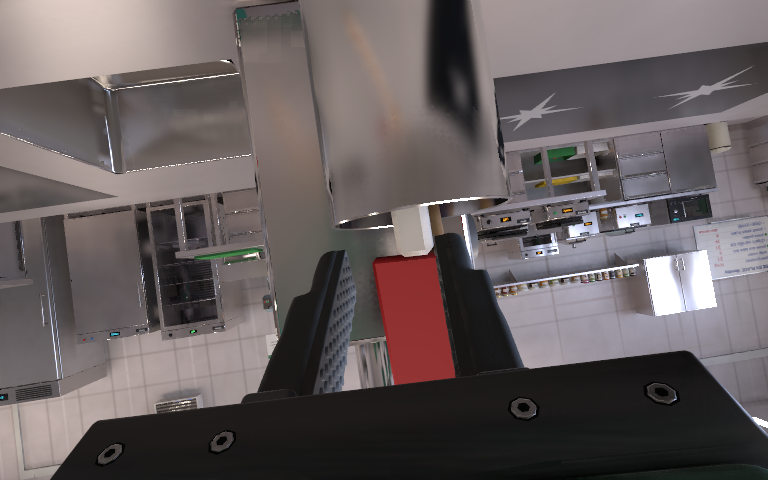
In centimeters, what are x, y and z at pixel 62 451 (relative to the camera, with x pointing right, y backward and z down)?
(-389.8, -515.4, 256.4)

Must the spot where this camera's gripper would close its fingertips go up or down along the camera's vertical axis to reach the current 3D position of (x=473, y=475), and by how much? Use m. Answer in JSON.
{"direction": "down", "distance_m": 0.023}

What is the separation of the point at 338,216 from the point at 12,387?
5.909m

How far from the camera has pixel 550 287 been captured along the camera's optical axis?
17.917 feet

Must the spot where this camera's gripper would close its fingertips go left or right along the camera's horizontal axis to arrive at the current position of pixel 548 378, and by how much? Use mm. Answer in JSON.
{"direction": "right", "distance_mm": 24}

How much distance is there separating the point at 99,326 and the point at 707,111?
5344mm

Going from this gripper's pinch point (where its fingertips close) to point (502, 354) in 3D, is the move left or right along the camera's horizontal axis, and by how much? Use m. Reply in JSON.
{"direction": "right", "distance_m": 0.023}

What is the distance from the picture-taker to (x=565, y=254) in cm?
549.0

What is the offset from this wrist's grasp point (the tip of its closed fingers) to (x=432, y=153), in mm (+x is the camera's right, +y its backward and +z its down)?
(16, -5, -44)

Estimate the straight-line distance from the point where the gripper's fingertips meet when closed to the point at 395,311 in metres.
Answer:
0.091

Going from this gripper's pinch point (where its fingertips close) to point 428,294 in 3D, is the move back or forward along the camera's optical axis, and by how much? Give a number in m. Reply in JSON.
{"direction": "forward", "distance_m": 0.078}

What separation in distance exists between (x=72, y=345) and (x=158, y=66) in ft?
18.196

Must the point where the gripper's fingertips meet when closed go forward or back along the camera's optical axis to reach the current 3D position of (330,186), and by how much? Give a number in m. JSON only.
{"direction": "forward", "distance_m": 0.030}

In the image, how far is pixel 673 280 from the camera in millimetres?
5138

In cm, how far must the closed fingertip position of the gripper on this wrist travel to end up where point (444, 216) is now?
9.6

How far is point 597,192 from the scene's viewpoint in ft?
9.450

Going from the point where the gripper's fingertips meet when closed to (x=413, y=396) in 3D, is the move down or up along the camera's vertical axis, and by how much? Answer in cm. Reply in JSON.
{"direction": "down", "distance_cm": 1.8}

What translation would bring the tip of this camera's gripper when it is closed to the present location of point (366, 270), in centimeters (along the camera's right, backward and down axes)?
(-1.7, -15.3, 1.3)

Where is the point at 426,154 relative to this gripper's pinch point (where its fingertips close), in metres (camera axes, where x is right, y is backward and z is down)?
(0.013, -0.005, -0.044)

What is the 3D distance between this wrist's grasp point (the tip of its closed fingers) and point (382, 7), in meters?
0.104
